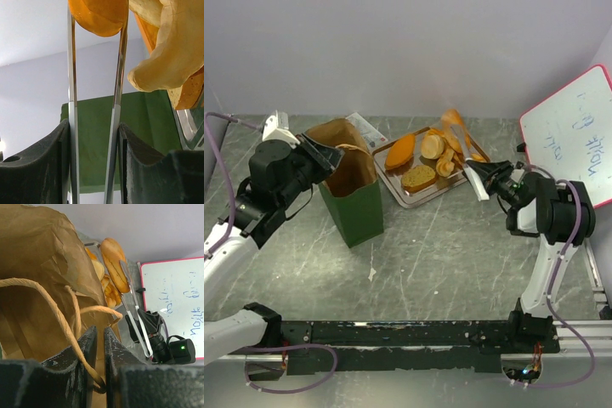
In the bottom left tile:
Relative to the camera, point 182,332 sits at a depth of 0.701 m.
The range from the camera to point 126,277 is 0.583 m.
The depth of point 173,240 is 0.719 m.
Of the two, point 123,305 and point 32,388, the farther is point 123,305.
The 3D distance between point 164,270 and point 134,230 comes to 0.229 m.
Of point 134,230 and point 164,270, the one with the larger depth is point 164,270.
